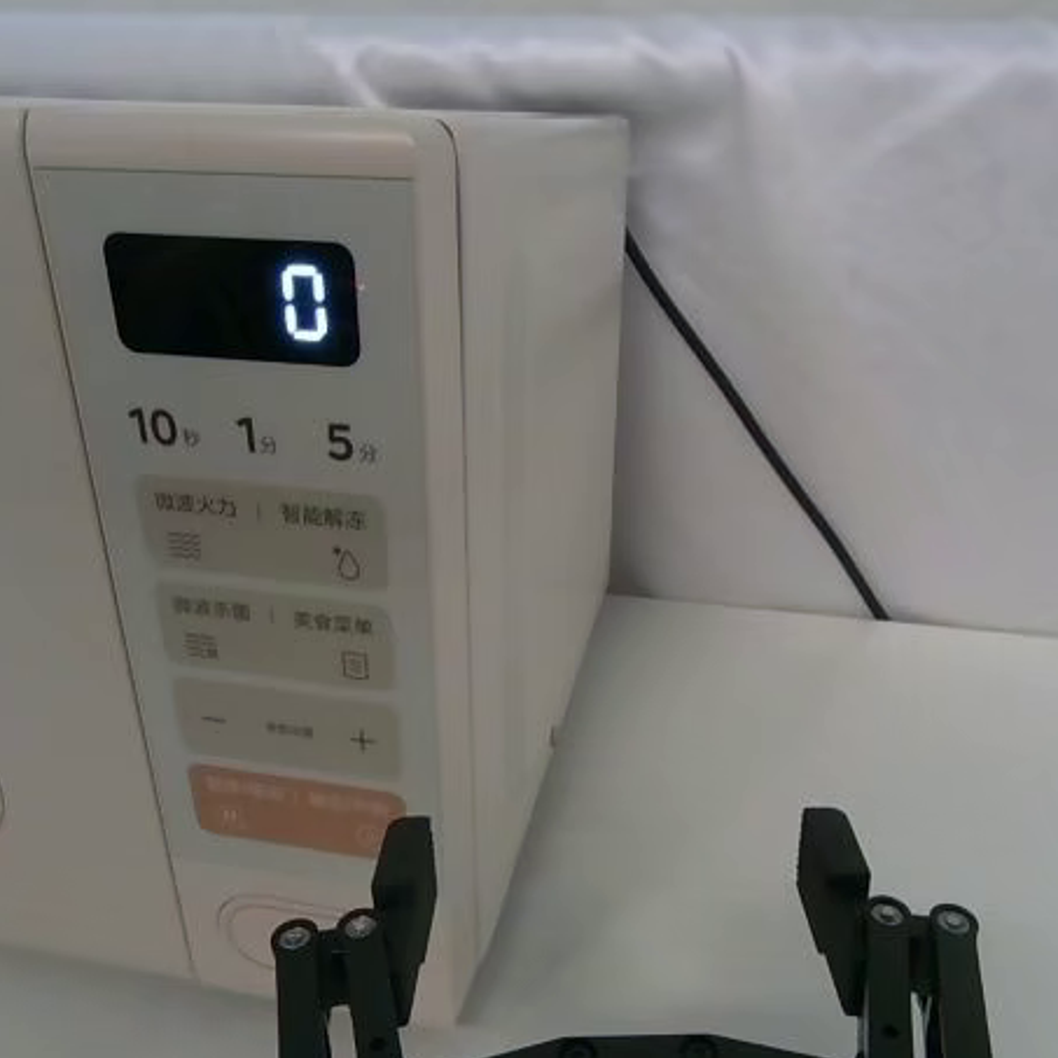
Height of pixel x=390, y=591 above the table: 16 centimetres.
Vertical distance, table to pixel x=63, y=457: 18 centimetres.
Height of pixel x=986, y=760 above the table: 0 centimetres.
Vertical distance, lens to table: 26 centimetres.
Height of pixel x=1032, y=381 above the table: 14 centimetres.
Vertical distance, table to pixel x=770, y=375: 13 centimetres.
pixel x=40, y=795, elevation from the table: 8 centimetres.
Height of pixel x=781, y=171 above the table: 23 centimetres.
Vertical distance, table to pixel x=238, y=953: 4 centimetres.
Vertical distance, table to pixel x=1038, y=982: 0 centimetres.
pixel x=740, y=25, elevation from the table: 29 centimetres.
